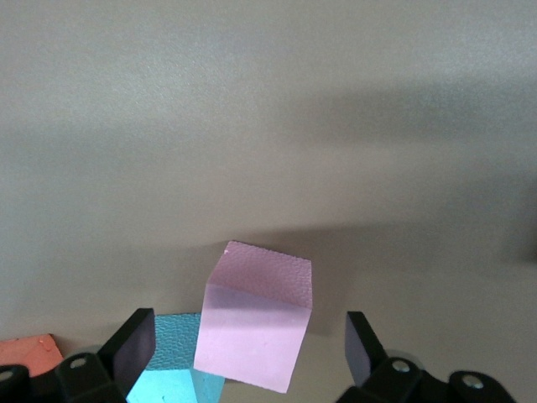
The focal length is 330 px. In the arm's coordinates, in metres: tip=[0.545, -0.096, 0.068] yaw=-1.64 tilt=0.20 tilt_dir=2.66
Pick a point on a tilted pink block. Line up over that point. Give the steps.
Tilted pink block: pixel (256, 323)
Going straight down, the gripper lands at: (254, 309)
Error right in the image ≈ 0.001 m
Error up in the image ≈ -0.009 m
Image right, in the arm's axes = (cos(yaw), sin(yaw)) = (cos(-1.64), sin(-1.64)) = (-0.069, -0.998)
Image up, in the arm's axes = (-sin(yaw), cos(yaw)) = (0.998, -0.069)
Move = error right × image right + error up × image up = 0.001 × (-0.069, -0.998) + (-0.009) × (0.998, -0.069) = (-0.009, 0.000) m
Target = tip + move = (0.545, -0.096) + (-0.009, 0.000) = (0.536, -0.096) m
Distance to move = √((-0.009)² + 0.000²) = 0.009 m
Lined up before moving (within 0.02 m)? 0.009 < 0.02, so yes
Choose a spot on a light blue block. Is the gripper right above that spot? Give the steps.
Light blue block: pixel (172, 361)
Going straight down, the gripper lands at: (254, 309)
Error right in the image ≈ -0.056 m
Error up in the image ≈ -0.047 m
Image right, in the arm's axes = (cos(yaw), sin(yaw)) = (cos(-1.64), sin(-1.64)) = (-0.069, -0.998)
Image up, in the arm's axes = (-sin(yaw), cos(yaw)) = (0.998, -0.069)
Move = error right × image right + error up × image up = -0.056 × (-0.069, -0.998) + (-0.047) × (0.998, -0.069) = (-0.043, 0.059) m
Target = tip + move = (0.545, -0.096) + (-0.043, 0.059) = (0.502, -0.037) m
Distance to move = √((-0.043)² + 0.059²) = 0.073 m
Lined up (within 0.02 m)? 0.073 ≥ 0.02, so no
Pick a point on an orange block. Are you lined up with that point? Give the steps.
Orange block: pixel (29, 353)
Going straight down, the gripper lands at: (254, 309)
Error right in the image ≈ -0.187 m
Error up in the image ≈ -0.074 m
Image right, in the arm's axes = (cos(yaw), sin(yaw)) = (cos(-1.64), sin(-1.64)) = (-0.069, -0.998)
Image up, in the arm's axes = (-sin(yaw), cos(yaw)) = (0.998, -0.069)
Move = error right × image right + error up × image up = -0.187 × (-0.069, -0.998) + (-0.074) × (0.998, -0.069) = (-0.061, 0.192) m
Target = tip + move = (0.545, -0.096) + (-0.061, 0.192) = (0.484, 0.096) m
Distance to move = √((-0.061)² + 0.192²) = 0.201 m
Lined up (within 0.02 m)? 0.201 ≥ 0.02, so no
